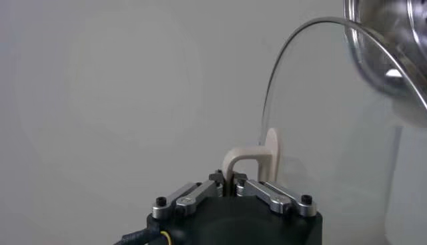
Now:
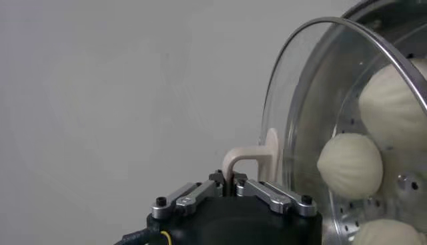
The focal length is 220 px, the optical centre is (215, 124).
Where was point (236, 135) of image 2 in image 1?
[284, 17]
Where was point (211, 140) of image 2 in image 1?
[257, 26]
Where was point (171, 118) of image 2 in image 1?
[214, 10]
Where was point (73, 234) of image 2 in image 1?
[139, 138]
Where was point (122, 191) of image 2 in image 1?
[175, 93]
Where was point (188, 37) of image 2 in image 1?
out of view
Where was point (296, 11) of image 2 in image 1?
out of view
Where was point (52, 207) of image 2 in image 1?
[119, 115]
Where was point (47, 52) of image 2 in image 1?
out of view
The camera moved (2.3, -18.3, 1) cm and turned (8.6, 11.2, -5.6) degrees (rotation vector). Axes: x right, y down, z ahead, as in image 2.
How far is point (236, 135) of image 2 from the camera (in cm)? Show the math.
In image 1: (284, 17)
Lens distortion: small
Without the rotation = (284, 17) rotated by (-8.6, -11.2, 5.6) degrees = (244, 63)
Disparity in y = 63 - 135 = -72 px
Pixels from centre = 63 - 124 = -61 px
Depth = (focal length · move down - pixels from centre · move ahead) / disparity = (220 · (-18.3) - (-61) · 1) / (-72) = (-4026 - (-61)) / (-72) = -3965 / (-72) = 55.1 cm
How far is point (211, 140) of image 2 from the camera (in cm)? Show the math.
In image 1: (257, 26)
Lens distortion: small
Without the rotation = (257, 26) rotated by (-8.6, -11.2, 5.6) degrees = (220, 67)
Disparity in y = 67 - 140 = -73 px
Pixels from centre = 67 - 124 = -57 px
Depth = (focal length · move down - pixels from centre · move ahead) / disparity = (220 · (-18.3) - (-57) · 1) / (-73) = (-4026 - (-57)) / (-73) = -3969 / (-73) = 54.4 cm
